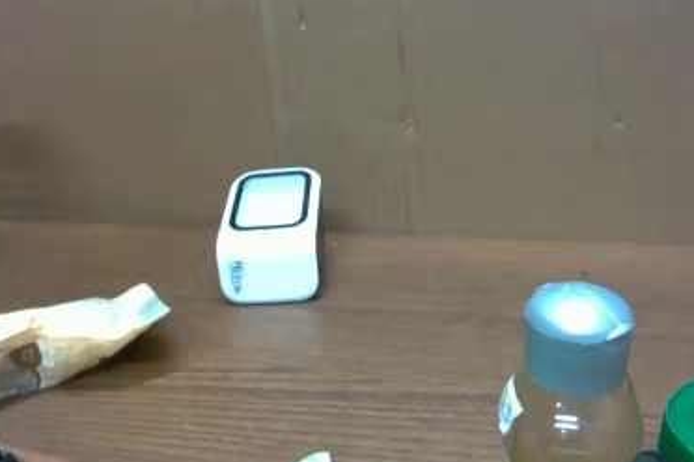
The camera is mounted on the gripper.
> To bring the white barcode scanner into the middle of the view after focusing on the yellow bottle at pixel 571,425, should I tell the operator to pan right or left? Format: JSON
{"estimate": "left"}
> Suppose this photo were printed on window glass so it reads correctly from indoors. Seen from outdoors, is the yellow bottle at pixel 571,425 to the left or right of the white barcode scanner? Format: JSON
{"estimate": "left"}
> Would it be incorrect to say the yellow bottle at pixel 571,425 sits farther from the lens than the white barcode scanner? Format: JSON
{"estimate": "yes"}
